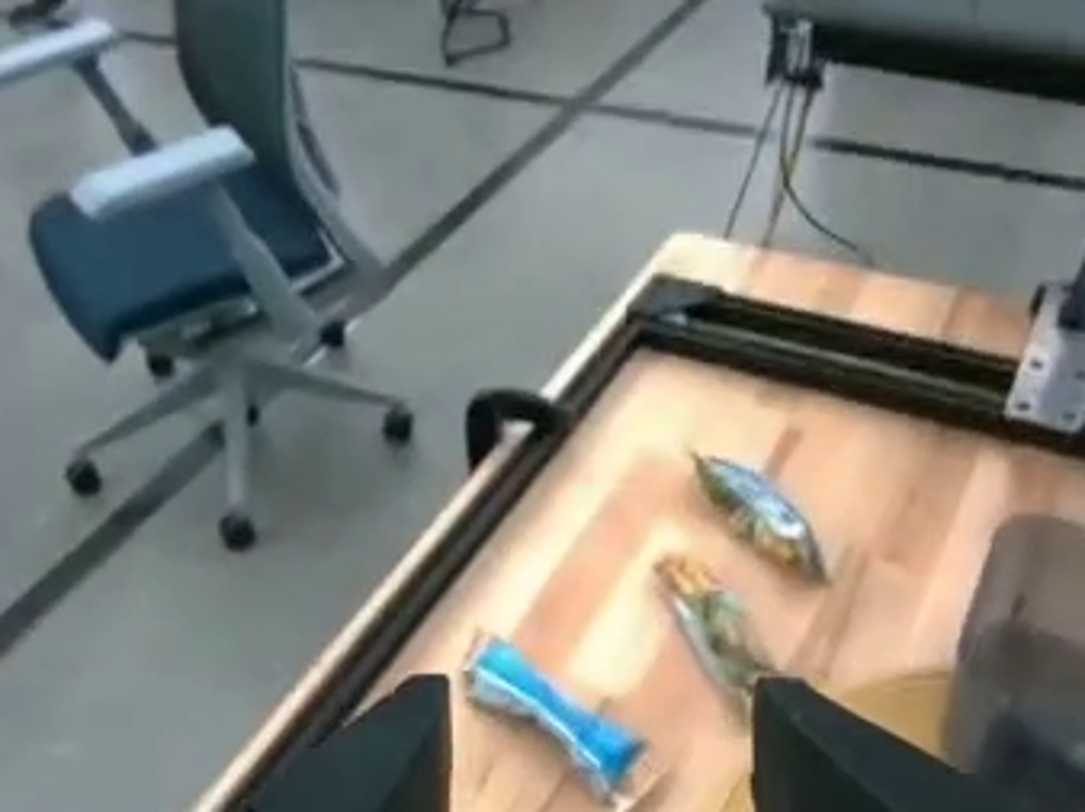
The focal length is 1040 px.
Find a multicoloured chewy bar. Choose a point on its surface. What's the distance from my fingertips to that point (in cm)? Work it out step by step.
Where the fingertips would meet: pixel (603, 721), depth ≈ 11.0 cm
Multicoloured chewy bar: pixel (765, 518), depth ≈ 66.8 cm
Forward = object depth − fingertip depth = 66.8 − 11.0 = 55.8 cm
Right of the fingertips ≈ 15.6 cm
Down from the fingertips ≈ -3.2 cm
Straight-line distance = √(forward² + right² + down²) = √(55.8² + 15.6² + (-3.2)²) = 58.0 cm
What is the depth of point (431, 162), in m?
2.92
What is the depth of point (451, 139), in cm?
301.2
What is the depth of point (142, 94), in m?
3.36
